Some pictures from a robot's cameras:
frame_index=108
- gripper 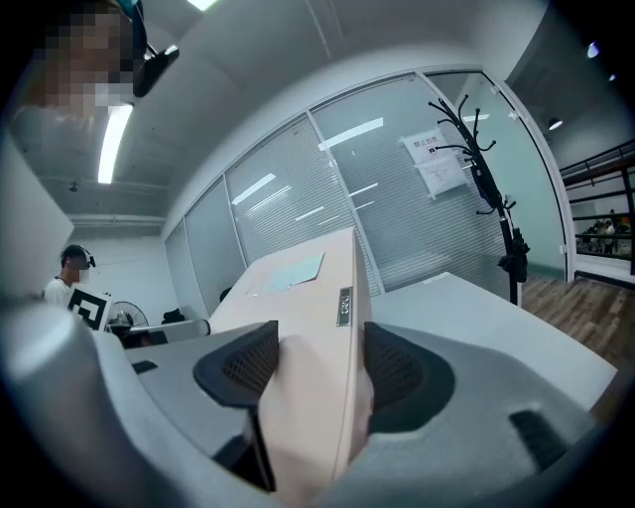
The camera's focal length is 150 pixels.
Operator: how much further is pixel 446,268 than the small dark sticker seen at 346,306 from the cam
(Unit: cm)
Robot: Pixel 446,268 is 68.4 centimeters farther back.
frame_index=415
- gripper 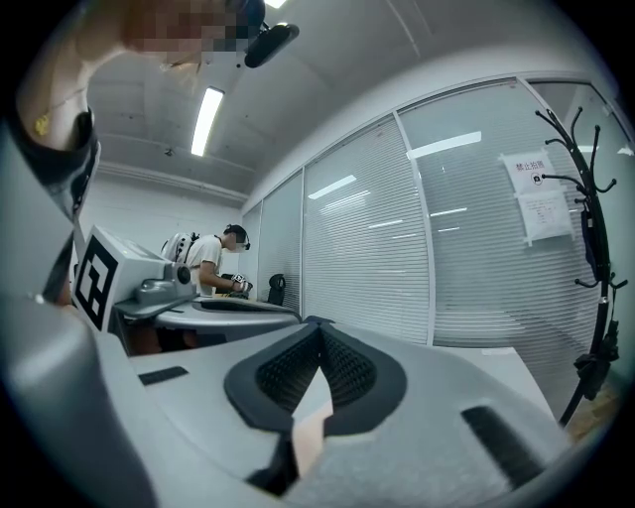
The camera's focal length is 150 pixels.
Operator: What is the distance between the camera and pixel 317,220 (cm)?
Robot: 135.8 centimeters from the camera.
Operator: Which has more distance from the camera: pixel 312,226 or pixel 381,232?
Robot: The more distant is pixel 312,226.
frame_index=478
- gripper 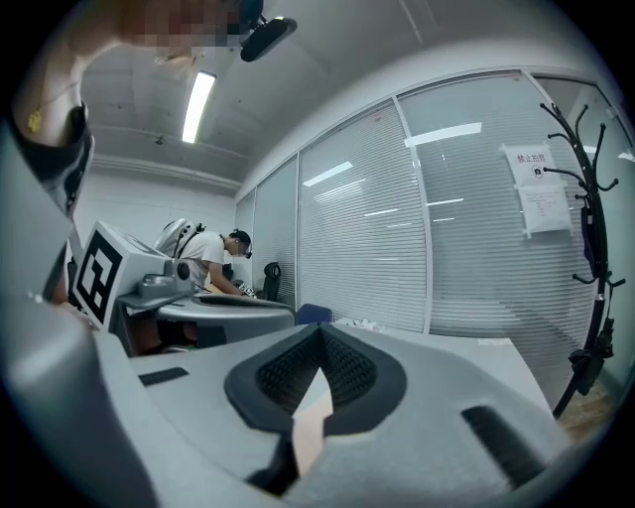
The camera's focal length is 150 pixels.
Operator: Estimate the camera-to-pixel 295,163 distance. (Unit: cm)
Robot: That's 155.4 centimeters.
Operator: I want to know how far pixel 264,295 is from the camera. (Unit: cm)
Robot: That's 136.5 centimeters.
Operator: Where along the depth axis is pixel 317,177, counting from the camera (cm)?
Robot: The camera is 128.0 centimeters from pixel 317,177.
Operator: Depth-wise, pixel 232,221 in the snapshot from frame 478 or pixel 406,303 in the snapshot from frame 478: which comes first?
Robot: That would be pixel 406,303 in the snapshot from frame 478.
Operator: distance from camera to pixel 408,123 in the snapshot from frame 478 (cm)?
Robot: Its depth is about 72.7 centimeters.
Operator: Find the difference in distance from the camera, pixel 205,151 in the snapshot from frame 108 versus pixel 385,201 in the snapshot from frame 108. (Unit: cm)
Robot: Roughly 60.8 centimeters.
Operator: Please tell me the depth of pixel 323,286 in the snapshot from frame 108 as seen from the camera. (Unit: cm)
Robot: 13.6 centimeters from the camera.
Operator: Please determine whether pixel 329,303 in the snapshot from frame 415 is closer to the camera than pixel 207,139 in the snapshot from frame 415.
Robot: Yes.
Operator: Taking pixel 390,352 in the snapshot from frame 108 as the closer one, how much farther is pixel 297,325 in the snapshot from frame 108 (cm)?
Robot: I'd say 4.3 centimeters.
